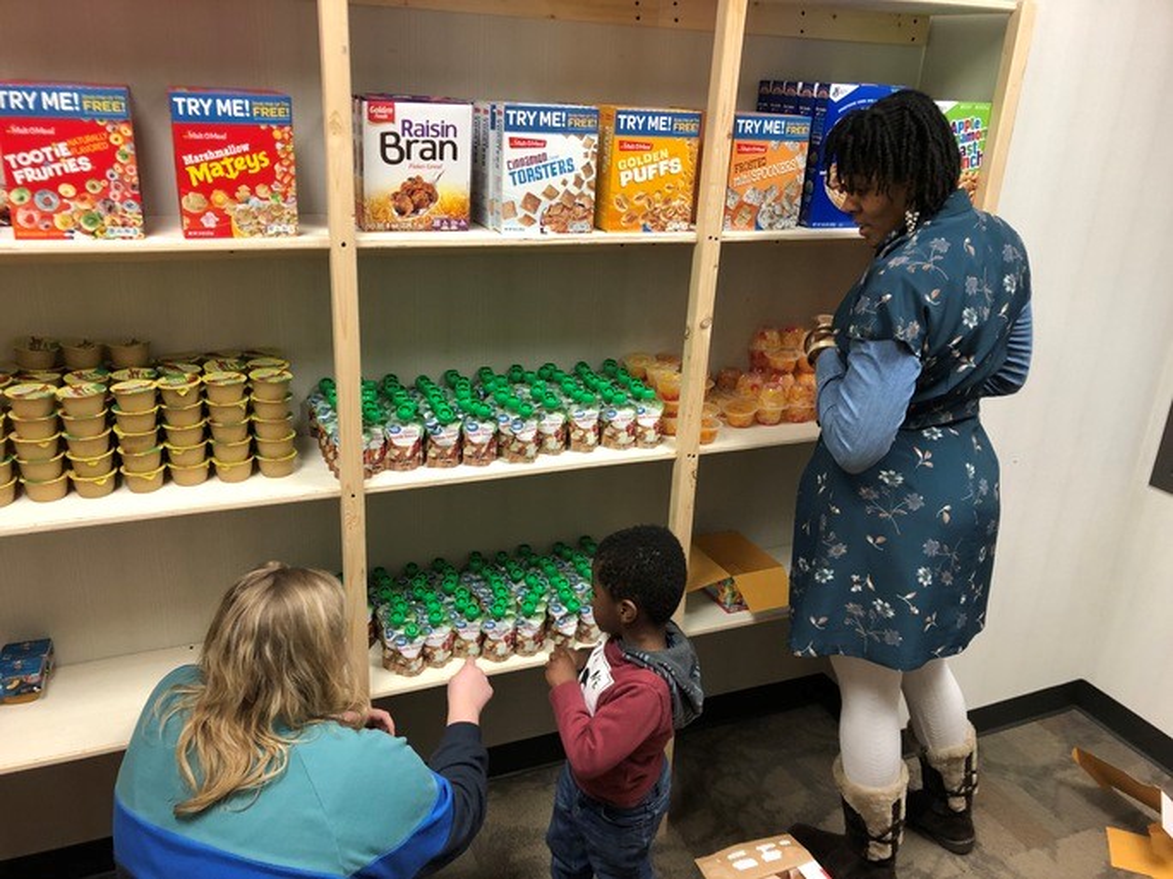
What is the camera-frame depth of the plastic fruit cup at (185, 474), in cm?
177.5
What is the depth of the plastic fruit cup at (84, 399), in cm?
165.5
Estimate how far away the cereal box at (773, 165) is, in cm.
196.3
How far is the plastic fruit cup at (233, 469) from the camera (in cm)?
180.5
